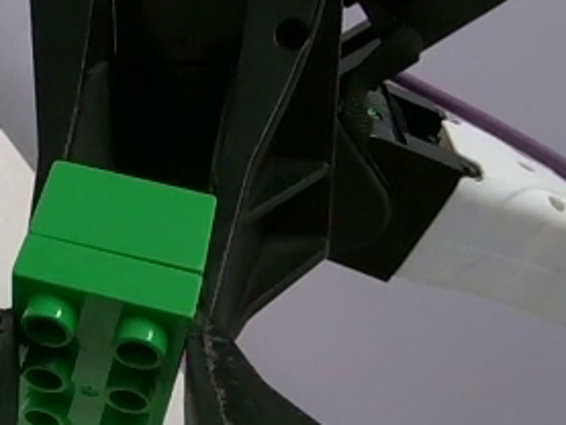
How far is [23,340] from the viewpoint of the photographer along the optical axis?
0.443 ft

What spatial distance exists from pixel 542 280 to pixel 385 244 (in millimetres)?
72

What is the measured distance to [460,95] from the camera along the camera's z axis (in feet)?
2.350

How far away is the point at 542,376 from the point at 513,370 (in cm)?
2.5

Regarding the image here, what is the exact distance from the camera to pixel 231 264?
0.175m

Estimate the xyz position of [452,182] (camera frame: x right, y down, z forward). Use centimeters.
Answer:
(6.1, -1.1, 31.6)

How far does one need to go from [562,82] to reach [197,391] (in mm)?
647

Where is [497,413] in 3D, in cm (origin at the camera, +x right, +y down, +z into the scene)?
(19.9, 19.2, 80.1)

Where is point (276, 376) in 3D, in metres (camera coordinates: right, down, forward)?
(-0.008, 0.168, 0.827)

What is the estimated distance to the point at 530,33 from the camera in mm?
696

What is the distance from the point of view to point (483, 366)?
0.792 metres

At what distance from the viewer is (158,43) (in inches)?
8.57

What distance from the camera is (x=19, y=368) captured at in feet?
0.434

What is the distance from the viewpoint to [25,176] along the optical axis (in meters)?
0.725

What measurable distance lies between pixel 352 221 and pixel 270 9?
0.129 m

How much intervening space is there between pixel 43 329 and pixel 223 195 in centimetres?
5.5

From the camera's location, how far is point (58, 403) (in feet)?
0.475
